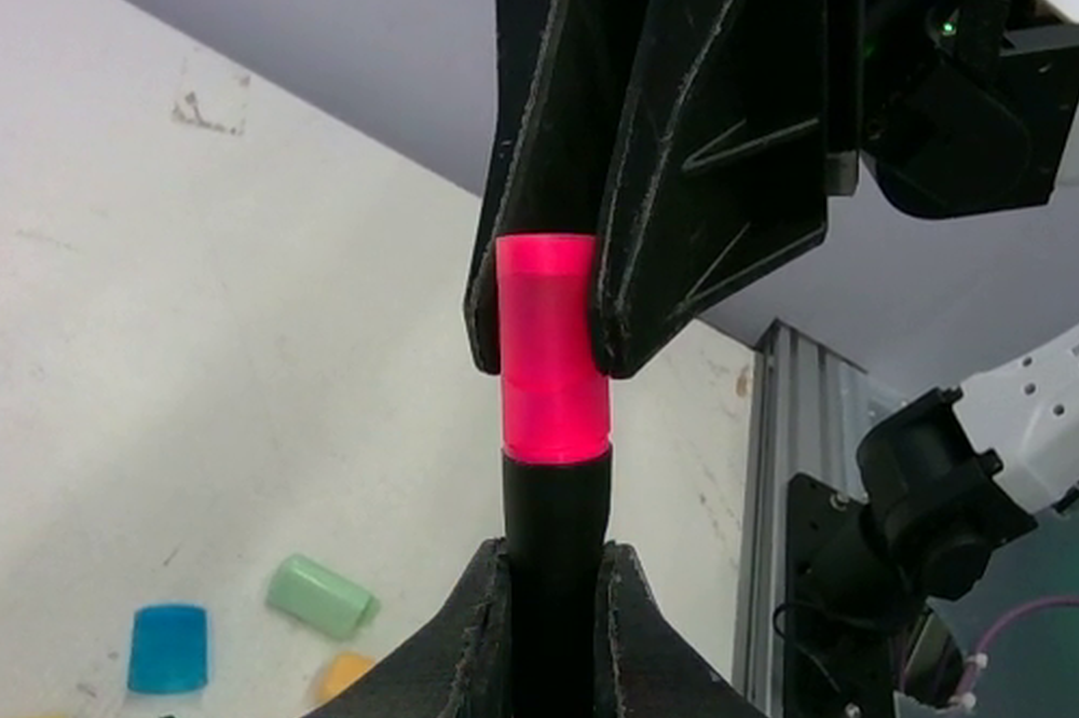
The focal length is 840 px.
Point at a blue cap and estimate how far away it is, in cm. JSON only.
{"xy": [169, 630], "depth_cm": 31.9}
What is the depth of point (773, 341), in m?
0.732
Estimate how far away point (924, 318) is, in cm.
72.4
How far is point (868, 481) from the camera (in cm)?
46.4
